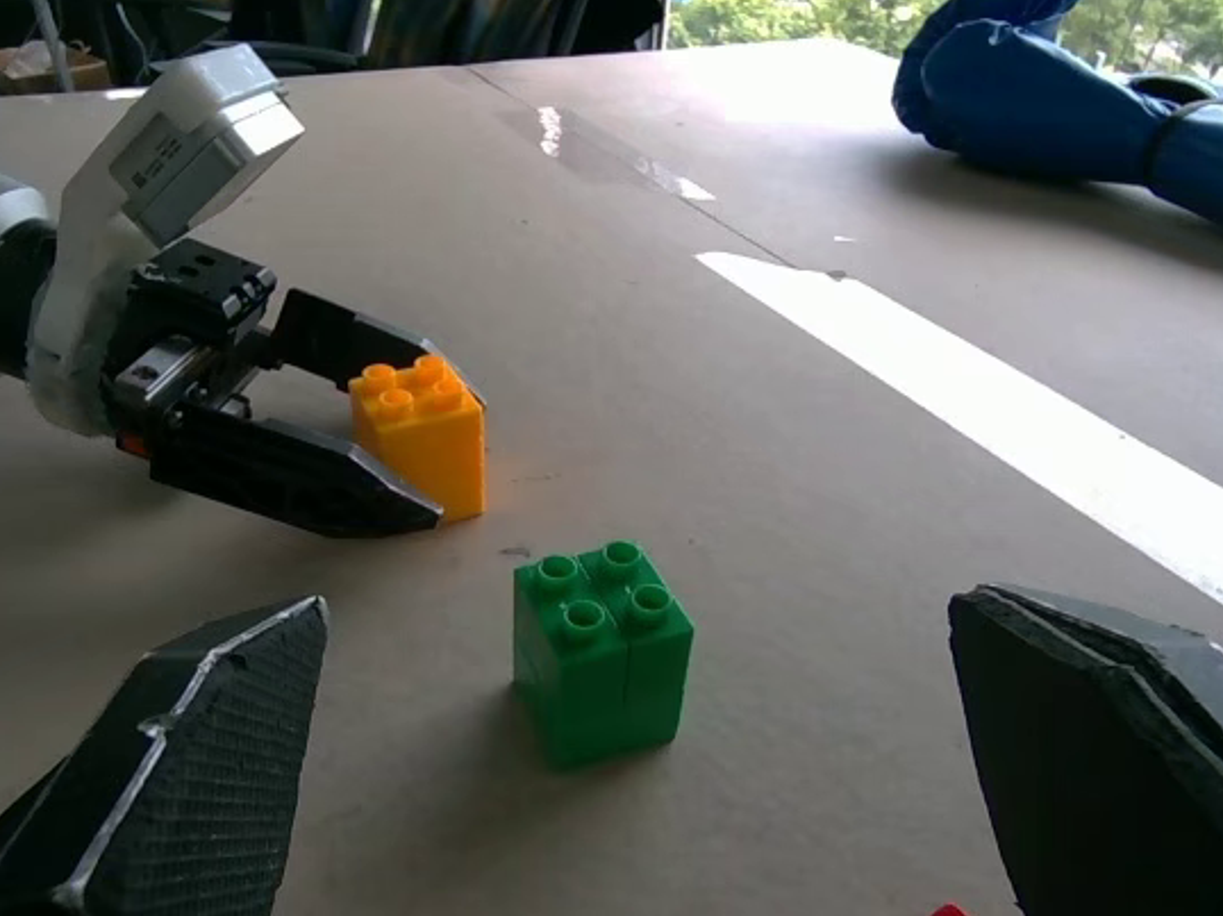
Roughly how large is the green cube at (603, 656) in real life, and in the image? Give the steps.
Physical size: about 4.6 cm
Opposite edges: (579, 555), (627, 752)
Size in the image = sqrt((627 - 579)^2 + (752 - 555)^2) = 203 px
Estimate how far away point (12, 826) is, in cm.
6.2
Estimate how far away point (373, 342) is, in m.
0.293
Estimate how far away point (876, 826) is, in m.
0.195
